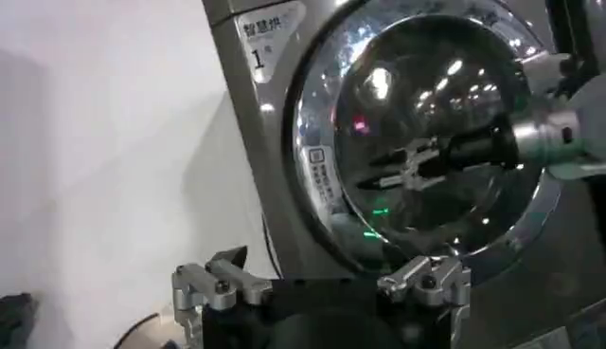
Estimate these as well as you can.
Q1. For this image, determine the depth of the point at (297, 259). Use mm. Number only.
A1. 570

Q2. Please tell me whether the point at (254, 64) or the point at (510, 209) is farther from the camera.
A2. point at (510, 209)

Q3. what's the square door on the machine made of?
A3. The door is round, not square.

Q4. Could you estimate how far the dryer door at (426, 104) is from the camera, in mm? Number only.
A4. 623

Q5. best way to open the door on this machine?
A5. Grip the rim's edge and pull gently.

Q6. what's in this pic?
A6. A wrist-camera view of a robot gripper in front of a grey front-loading machine with a round, shiny door, with another robot arm reaching in from the right and a white surface on the left.

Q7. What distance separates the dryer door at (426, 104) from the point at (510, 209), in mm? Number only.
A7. 282

